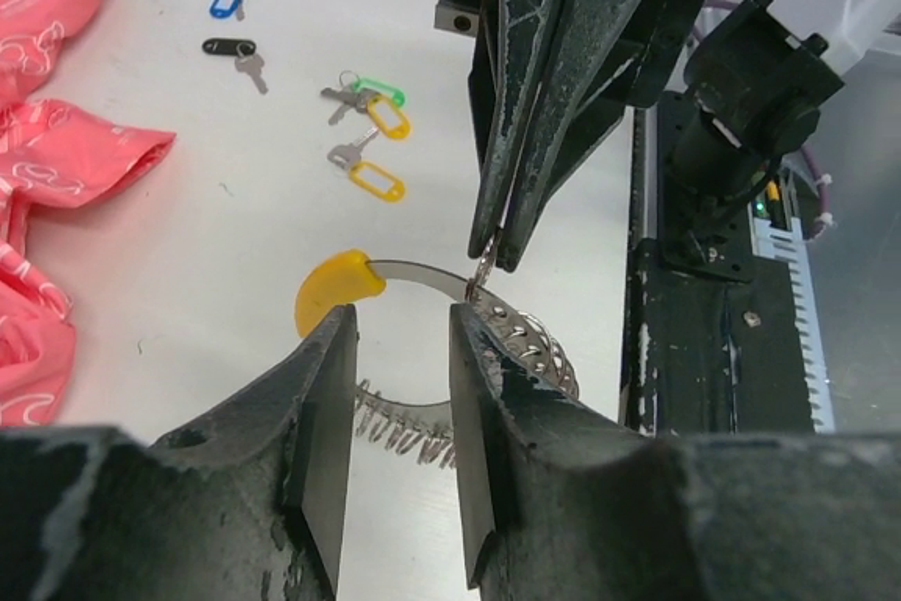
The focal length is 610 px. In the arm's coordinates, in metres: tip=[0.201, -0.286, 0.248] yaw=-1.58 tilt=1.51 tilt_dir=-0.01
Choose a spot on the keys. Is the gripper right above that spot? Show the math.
Keys: at (360, 104)
Going straight down, the gripper lands at: (385, 521)
Error right in the image ≈ -0.028 m
Error up in the image ≈ 0.330 m
Image right, in the arm's axes = (cos(yaw), sin(yaw)) = (cos(-1.58), sin(-1.58)) = (-0.009, -1.000)
Image up, in the arm's axes = (-sin(yaw), cos(yaw)) = (1.000, -0.009)
Move = error right · image right + error up · image up = -0.028 · (-0.009, -1.000) + 0.330 · (1.000, -0.009) = (0.330, 0.025) m
Goal = tip + move = (0.201, -0.286) + (0.330, 0.025) = (0.531, -0.261) m
Distance to move = √(0.330² + 0.025²) = 0.331 m
Lined up (within 0.02 m)? 0.331 ≥ 0.02, so no
